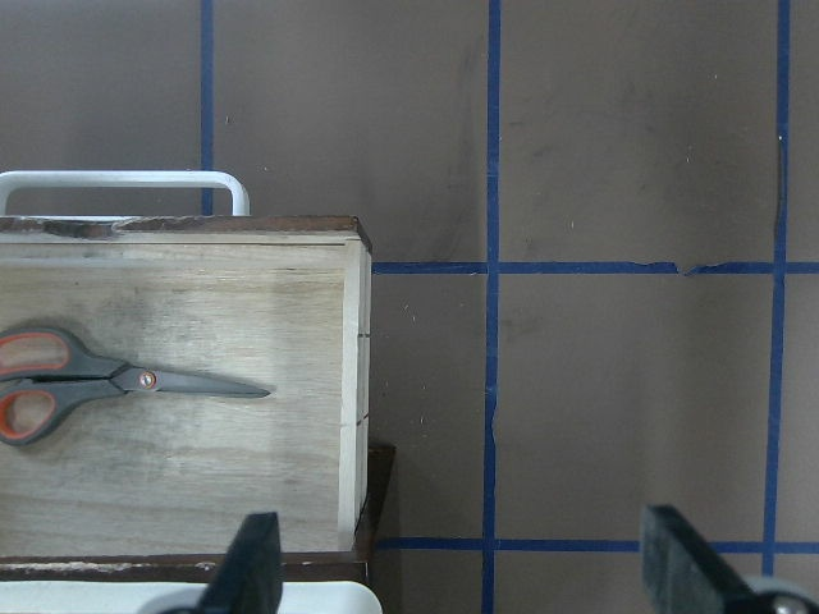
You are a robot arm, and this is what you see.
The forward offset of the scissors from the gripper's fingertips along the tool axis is 23.0 centimeters.
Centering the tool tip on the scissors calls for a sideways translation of 24.7 centimeters to the left.
